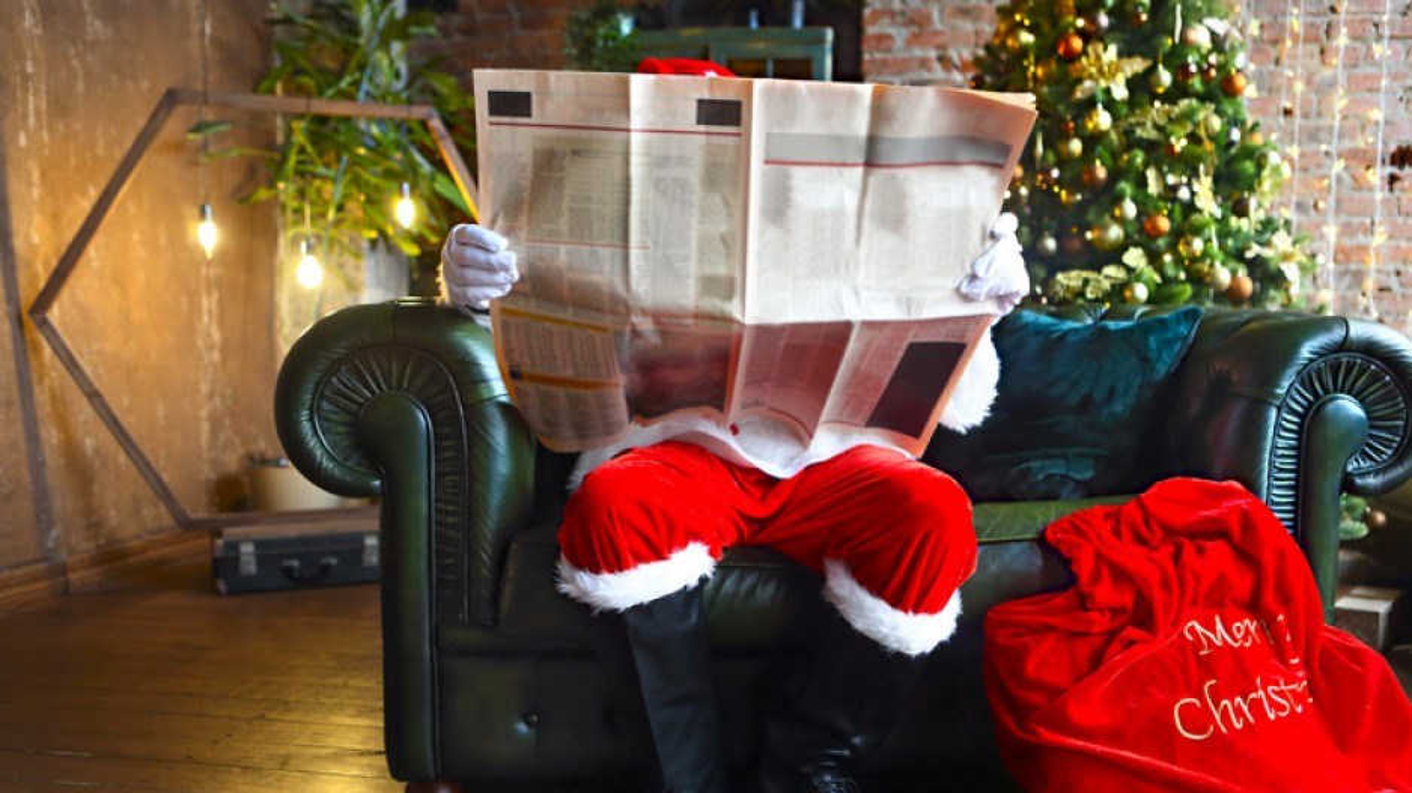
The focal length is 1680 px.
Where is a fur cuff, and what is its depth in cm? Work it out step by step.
Pixel: (637, 580)
Edges: (559, 590), (715, 565)
Span in the image = √((715 − 559)² + (590 − 565)²) = 158 px
Physical span ≈ 20.7 cm
Distance from the camera = focal length × physical span ÷ span in the image = 1680 × 20.7 ÷ 158 = 220.1 cm
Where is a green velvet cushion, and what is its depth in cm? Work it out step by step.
Pixel: (1068, 407)
Edges: (962, 482), (1200, 313)
Span in the image = √((1200 − 962)² + (482 − 313)²) = 292 px
Physical span ≈ 47.6 cm
Distance from the camera = focal length × physical span ÷ span in the image = 1680 × 47.6 ÷ 292 = 273.9 cm
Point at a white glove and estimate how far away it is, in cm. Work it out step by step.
Pixel: (998, 268)
Edges: (995, 309), (1007, 212)
Span in the image = √((1007 − 995)² + (309 − 212)²) = 98 px
Physical span ≈ 12.7 cm
Distance from the camera = focal length × physical span ÷ span in the image = 1680 × 12.7 ÷ 98 = 217.7 cm
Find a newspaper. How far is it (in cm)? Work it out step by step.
Pixel: (736, 246)
Edges: (515, 250), (985, 246)
Span in the image = √((985 − 515)² + (250 − 246)²) = 470 px
Physical span ≈ 60.0 cm
Distance from the camera = focal length × physical span ÷ span in the image = 1680 × 60.0 ÷ 470 = 214.5 cm
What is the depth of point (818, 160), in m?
2.131
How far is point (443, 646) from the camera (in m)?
2.414
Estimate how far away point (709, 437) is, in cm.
236.4
